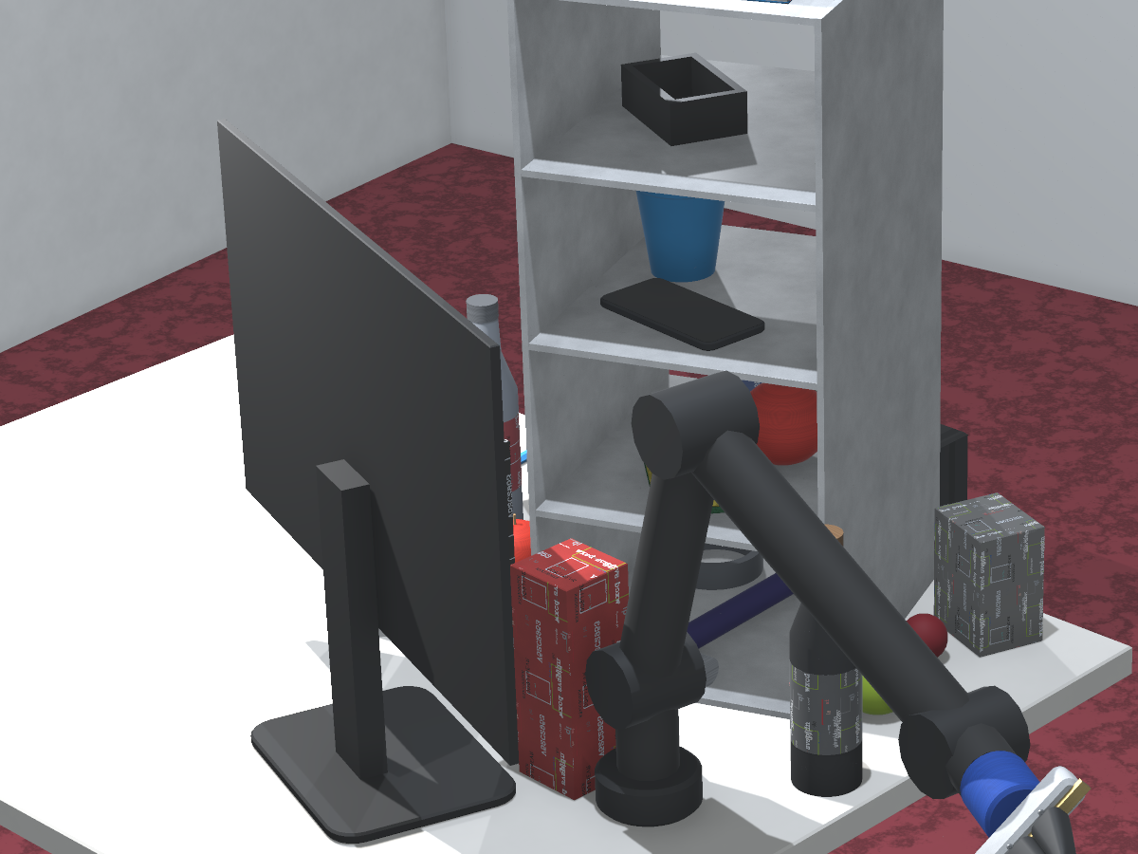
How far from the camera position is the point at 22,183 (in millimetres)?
6261

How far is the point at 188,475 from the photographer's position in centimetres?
369.5

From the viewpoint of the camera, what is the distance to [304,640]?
11.033 ft

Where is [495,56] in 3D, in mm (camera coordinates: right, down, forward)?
(-140, -706, 7034)

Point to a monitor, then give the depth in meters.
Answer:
(375, 505), 3.009 meters

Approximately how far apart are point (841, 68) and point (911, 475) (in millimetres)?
482

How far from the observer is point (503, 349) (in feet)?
20.503

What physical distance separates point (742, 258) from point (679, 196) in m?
0.080

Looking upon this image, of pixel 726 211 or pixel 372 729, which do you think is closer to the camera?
pixel 372 729

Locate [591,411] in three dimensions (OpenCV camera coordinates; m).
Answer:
(0.020, -0.014, 3.307)

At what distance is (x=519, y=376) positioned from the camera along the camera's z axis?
6.145m

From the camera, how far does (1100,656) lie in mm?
3284

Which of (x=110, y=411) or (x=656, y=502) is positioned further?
(x=110, y=411)

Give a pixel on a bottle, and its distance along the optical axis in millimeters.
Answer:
(823, 710), 3042 millimeters

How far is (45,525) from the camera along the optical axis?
3603 millimetres

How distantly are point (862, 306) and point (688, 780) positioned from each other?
0.427 meters

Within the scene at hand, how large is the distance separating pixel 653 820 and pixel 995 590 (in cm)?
42.5

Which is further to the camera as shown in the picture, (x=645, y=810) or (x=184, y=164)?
(x=184, y=164)

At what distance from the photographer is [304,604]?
11.248ft
